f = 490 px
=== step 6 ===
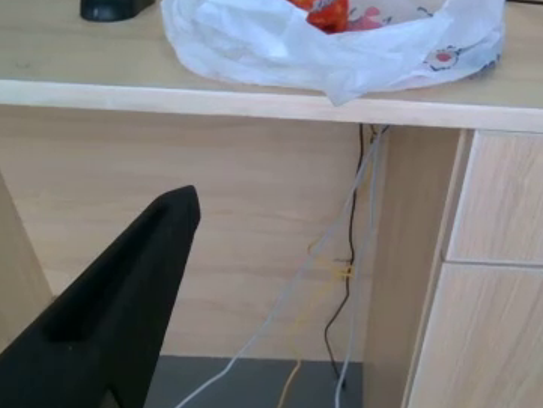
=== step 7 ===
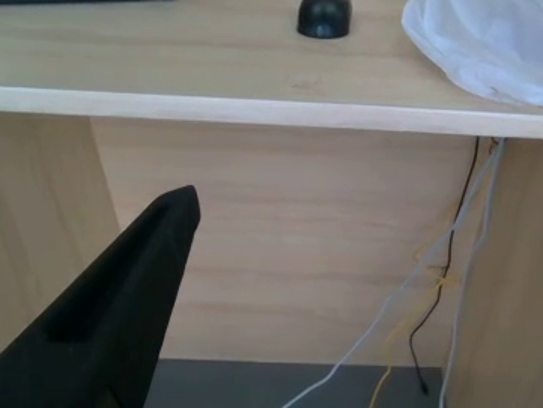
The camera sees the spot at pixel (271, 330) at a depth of 124.6 centimetres.
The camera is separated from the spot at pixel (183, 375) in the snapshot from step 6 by 128.9 centimetres.
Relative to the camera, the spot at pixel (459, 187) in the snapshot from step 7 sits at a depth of 91.8 centimetres.
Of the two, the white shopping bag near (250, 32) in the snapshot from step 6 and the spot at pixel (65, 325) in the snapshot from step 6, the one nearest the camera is the spot at pixel (65, 325) in the snapshot from step 6.
